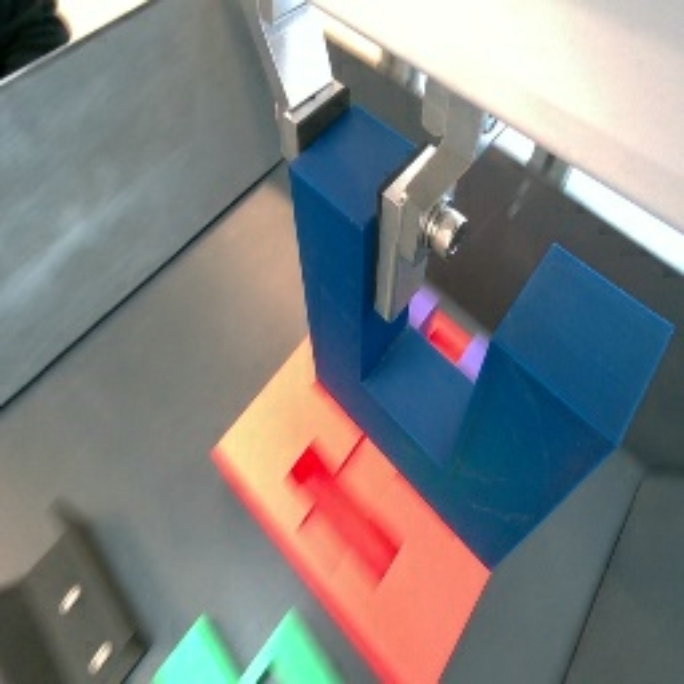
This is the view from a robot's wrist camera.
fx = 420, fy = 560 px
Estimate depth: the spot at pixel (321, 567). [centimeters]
33.5 cm

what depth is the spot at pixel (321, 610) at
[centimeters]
37.0 cm

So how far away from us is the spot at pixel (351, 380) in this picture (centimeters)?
19.4 cm

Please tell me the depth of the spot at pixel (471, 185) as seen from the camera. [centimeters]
44.7 cm

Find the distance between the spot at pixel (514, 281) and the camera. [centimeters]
46.1 cm

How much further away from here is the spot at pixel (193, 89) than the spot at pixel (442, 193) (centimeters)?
43.9 cm

